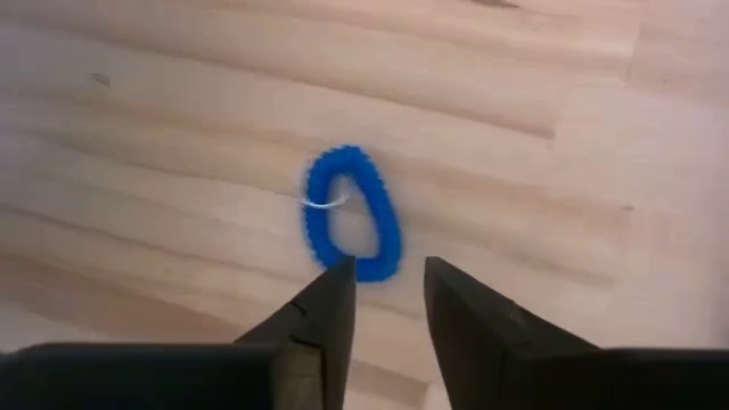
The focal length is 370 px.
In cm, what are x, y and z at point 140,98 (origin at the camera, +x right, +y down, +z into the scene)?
(-11.1, -5.5, 18.4)

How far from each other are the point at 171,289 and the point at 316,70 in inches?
4.99

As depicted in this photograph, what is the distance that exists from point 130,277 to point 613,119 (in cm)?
23.2

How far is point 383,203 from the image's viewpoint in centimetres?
15.8

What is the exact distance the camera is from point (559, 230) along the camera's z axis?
150 millimetres

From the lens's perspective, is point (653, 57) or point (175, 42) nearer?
point (653, 57)

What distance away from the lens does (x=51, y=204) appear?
0.19 meters

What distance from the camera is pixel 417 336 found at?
0.16m

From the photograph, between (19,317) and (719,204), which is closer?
(719,204)

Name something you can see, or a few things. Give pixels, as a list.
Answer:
- blue ring (350, 228)

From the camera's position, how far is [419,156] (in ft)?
0.53

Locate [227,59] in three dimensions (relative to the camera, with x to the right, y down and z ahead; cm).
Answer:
(-6.5, -7.1, 17.6)

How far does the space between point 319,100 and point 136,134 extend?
0.10 m

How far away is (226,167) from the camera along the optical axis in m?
0.18

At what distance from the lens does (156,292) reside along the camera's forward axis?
0.18 meters

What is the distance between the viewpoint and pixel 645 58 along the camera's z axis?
0.14 metres

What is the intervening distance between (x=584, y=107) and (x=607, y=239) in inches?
2.12

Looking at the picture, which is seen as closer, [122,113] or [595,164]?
[595,164]
